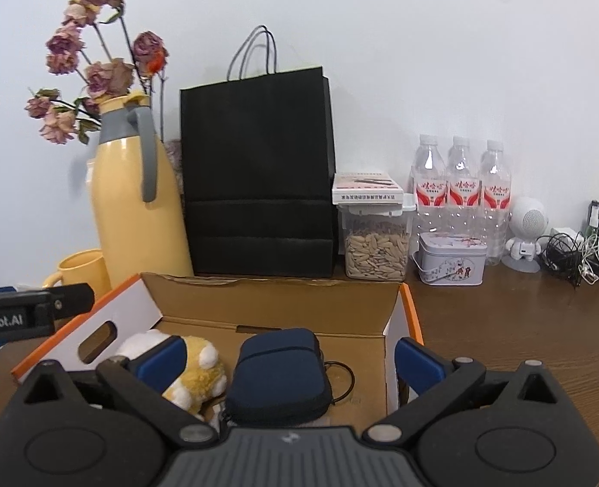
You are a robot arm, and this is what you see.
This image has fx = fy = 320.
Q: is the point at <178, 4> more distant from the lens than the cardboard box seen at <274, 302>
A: yes
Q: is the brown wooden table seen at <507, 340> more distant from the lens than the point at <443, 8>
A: no
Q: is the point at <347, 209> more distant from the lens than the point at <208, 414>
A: yes
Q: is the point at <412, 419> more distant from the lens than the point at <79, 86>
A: no
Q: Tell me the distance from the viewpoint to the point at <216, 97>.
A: 46.8 centimeters
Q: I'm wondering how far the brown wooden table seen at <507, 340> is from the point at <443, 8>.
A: 55.9 centimeters
